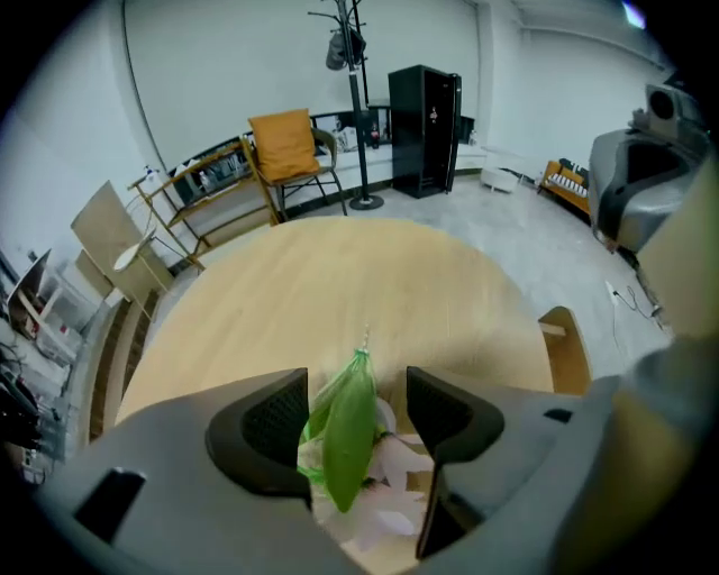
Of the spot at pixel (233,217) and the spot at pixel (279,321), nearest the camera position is the spot at pixel (279,321).
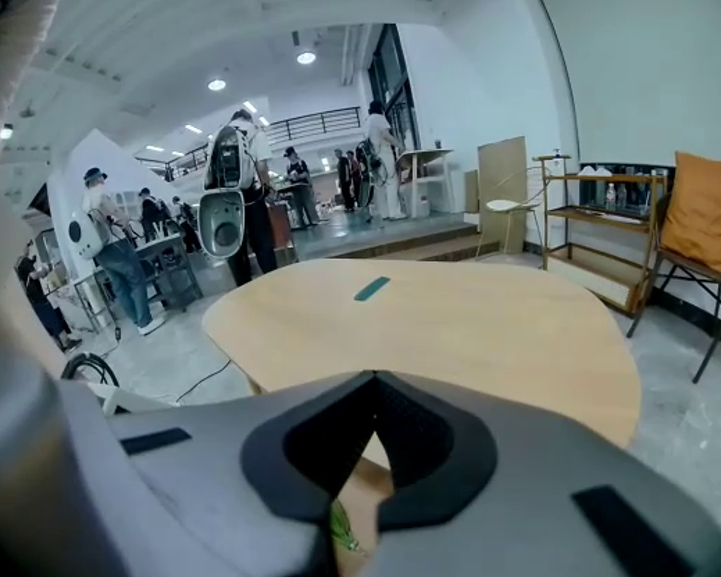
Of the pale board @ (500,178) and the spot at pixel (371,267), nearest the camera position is the spot at pixel (371,267).
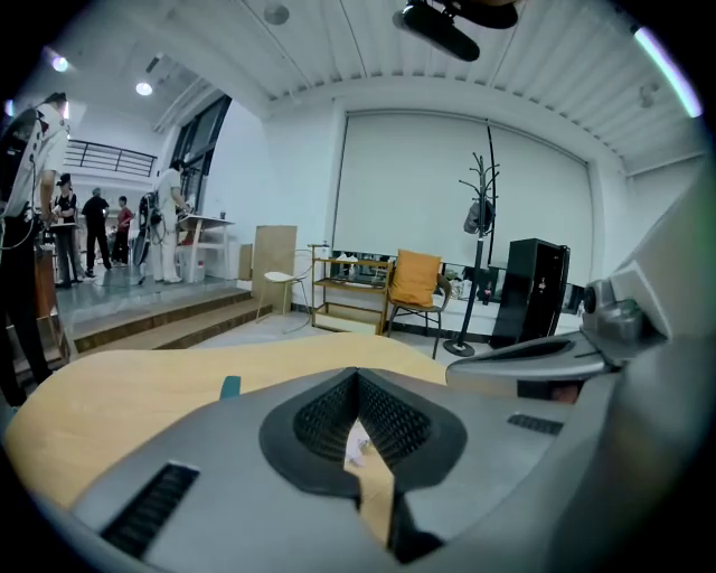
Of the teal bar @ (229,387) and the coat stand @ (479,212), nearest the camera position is the teal bar.
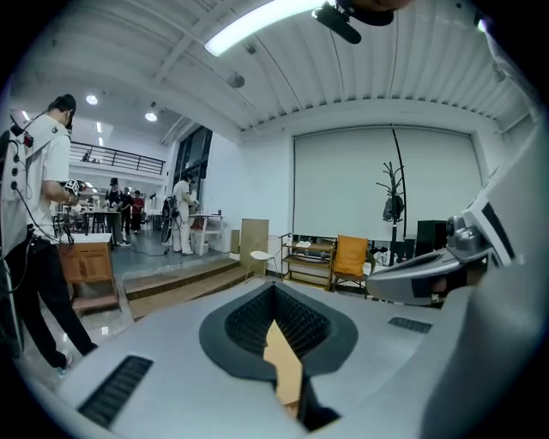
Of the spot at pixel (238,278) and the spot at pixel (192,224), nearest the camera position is the spot at pixel (238,278).
